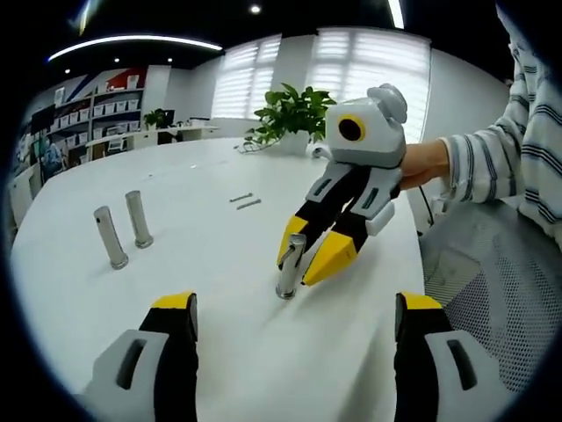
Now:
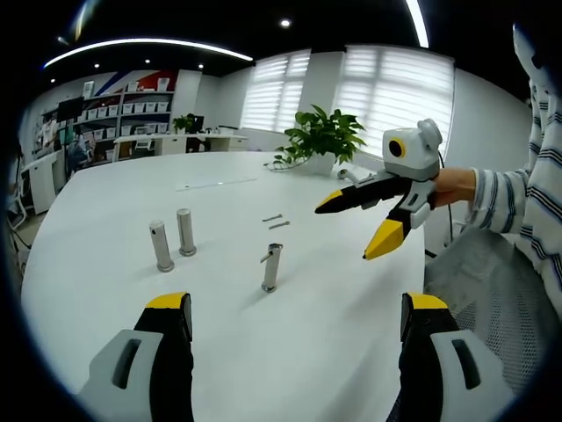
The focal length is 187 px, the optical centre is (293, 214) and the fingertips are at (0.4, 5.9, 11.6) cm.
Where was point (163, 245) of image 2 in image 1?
[111, 236]
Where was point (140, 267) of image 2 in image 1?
[95, 267]
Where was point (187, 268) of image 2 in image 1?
[142, 262]
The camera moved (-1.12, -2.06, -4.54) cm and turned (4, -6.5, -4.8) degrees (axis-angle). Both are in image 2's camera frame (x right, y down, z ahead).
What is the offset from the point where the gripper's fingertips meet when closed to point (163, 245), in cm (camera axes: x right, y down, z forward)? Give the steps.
Match in image 1: (111, 236)
Lens distortion: too large to triangulate
Depth by eye: about 17.8 cm
Right of the camera: about -15.3 cm
Down from the camera: about 3.7 cm
From the fingertips = (right, down, depth) - fingertips = (-15.3, 3.7, 17.8) - (0.4, 5.9, 11.6) = (-15.7, -2.2, 6.2) cm
Between the fingers? no
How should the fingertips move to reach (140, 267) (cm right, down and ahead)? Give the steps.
Match in image 1: (95, 267)
Lens distortion: too large to triangulate
Depth by eye: about 17.6 cm
Right of the camera: about -20.3 cm
Down from the camera: about 7.0 cm
From the fingertips = (right, down, depth) - fingertips = (-20.3, 7.0, 17.6) - (0.4, 5.9, 11.6) = (-20.7, 1.1, 6.0) cm
Between the fingers? no
